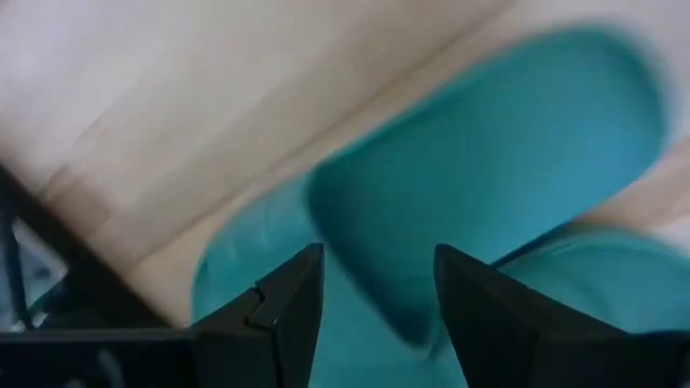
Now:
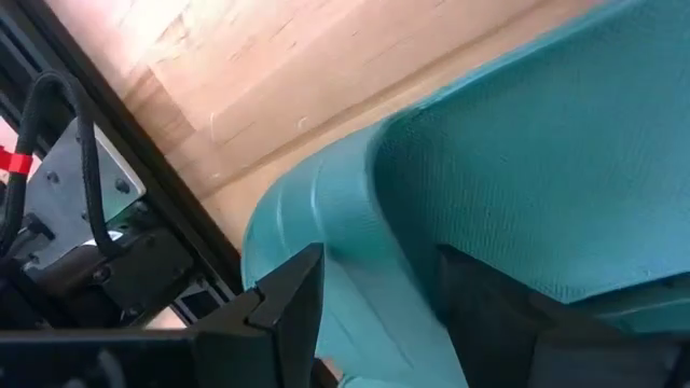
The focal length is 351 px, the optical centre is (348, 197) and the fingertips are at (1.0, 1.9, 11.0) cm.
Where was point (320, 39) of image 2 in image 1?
[230, 126]
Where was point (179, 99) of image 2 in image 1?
[97, 187]
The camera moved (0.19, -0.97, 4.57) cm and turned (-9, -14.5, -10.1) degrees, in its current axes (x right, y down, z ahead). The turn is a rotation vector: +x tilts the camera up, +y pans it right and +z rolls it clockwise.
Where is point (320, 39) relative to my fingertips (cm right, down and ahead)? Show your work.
Match in image 1: (230, 126)
Lens distortion: small
Without the rotation = (230, 126) rotated by (9, 14.5, 10.1) degrees = (338, 59)
Disparity in y = 59 - 39 = 20 px
Pixels from centre = 59 - 197 = -138 px
Depth = (focal length × move down - pixels from centre × move ahead) / disparity = (351 × (-0.97) - (-138) × 4.57) / 20 = (-340.47 - (-630.66)) / 20 = 290.19 / 20 = 14.5 cm
Right of the camera = (x - centre x) × depth / focal length = (320 - 348) × 14.5 / 351 = -1.2 cm
Down from the camera = (y - centre y) × depth / focal length = (39 - 197) × 14.5 / 351 = -6.5 cm
From the fingertips = (right, down, depth) - fingertips = (-1.2, -6.5, 14.5) - (1.0, 1.9, 11.0) = (-2.2, -8.4, 3.5) cm
Between the fingers? no
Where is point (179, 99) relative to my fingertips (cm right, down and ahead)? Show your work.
Match in image 1: (97, 187)
Lens distortion: small
Without the rotation = (97, 187) rotated by (9, 14.5, 10.1) degrees = (218, 104)
Disparity in x = 218 - 179 = 39 px
Pixels from centre = 218 - 348 = -130 px
Depth = (focal length × move right - pixels from centre × move ahead) / disparity = (351 × 0.19 - (-130) × 4.57) / 39 = (66.69 - (-594.1)) / 39 = 660.79 / 39 = 16.9 cm
Right of the camera = (x - centre x) × depth / focal length = (179 - 348) × 16.9 / 351 = -8.1 cm
Down from the camera = (y - centre y) × depth / focal length = (99 - 197) × 16.9 / 351 = -4.7 cm
From the fingertips = (right, down, depth) - fingertips = (-8.1, -4.7, 16.9) - (1.0, 1.9, 11.0) = (-9.1, -6.6, 5.9) cm
Between the fingers? no
